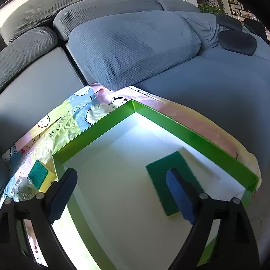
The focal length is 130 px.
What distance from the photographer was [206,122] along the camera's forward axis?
0.249 m

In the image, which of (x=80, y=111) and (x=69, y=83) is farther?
(x=69, y=83)

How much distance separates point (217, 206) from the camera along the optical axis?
2.40 inches

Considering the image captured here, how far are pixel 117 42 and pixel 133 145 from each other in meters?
0.372

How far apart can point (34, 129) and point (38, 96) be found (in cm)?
15.7

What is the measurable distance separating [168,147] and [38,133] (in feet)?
1.807

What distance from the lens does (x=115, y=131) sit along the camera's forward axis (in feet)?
0.971

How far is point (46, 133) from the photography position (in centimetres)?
46.3

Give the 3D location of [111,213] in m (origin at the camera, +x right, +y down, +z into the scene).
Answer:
(-0.035, 0.130, 0.180)

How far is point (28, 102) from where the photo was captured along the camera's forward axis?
42.0 cm

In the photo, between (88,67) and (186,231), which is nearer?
(186,231)

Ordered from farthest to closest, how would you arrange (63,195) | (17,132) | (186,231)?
(17,132), (186,231), (63,195)

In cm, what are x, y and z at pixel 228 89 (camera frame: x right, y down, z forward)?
(32.3, -15.4, 32.8)

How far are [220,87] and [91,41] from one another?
18.81 inches

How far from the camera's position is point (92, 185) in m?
0.224

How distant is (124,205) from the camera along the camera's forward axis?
0.611 feet

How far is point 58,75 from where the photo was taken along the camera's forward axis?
46.4 centimetres

